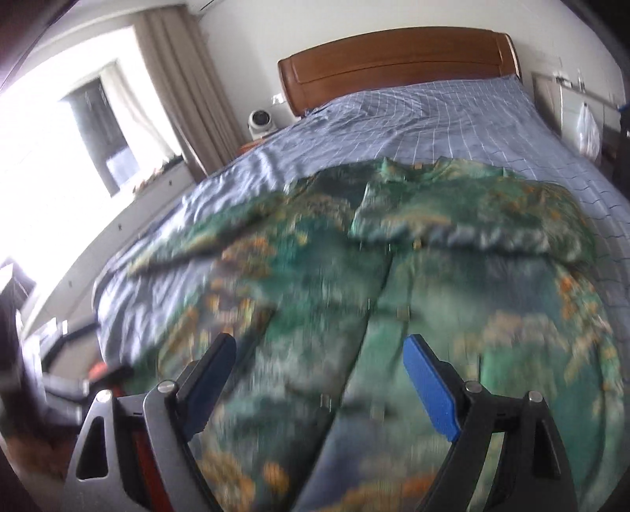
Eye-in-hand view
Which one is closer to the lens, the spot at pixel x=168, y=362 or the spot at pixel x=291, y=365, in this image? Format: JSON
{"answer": "spot at pixel x=291, y=365"}
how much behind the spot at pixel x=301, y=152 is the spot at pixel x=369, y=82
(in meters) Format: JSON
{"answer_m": 0.486}
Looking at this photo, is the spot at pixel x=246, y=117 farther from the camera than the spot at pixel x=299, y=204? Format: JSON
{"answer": true}
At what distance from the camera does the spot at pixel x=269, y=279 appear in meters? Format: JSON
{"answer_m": 0.301}
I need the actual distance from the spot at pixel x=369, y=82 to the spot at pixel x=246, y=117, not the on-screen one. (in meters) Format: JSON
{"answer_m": 1.266}
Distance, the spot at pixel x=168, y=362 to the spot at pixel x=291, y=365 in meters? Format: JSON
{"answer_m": 0.172}
